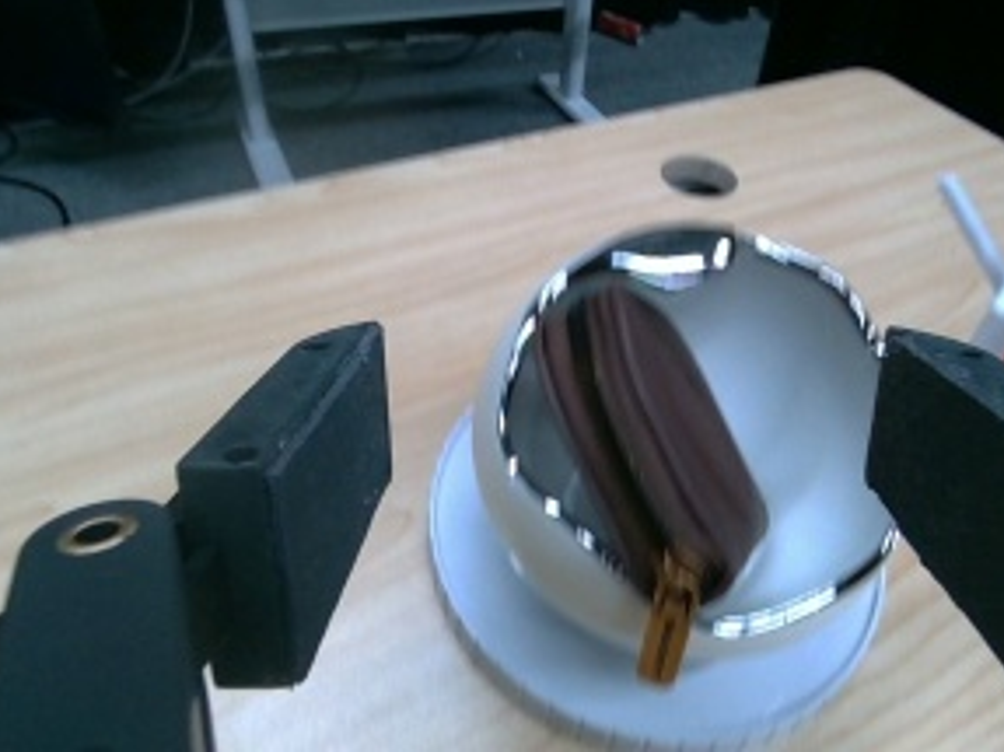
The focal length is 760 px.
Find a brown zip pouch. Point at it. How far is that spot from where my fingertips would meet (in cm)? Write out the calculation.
Where the fingertips would meet: at (621, 383), depth ≈ 11.4 cm
Brown zip pouch: at (666, 480), depth ≈ 18.2 cm
Forward = object depth − fingertip depth = 18.2 − 11.4 = 6.8 cm
Right of the fingertips ≈ 1.7 cm
Down from the fingertips ≈ 2.8 cm
Straight-line distance = √(forward² + right² + down²) = √(6.8² + 1.7² + 2.8²) = 7.5 cm
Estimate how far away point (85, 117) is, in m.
1.423
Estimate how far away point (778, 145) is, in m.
0.527
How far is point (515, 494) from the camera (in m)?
0.198
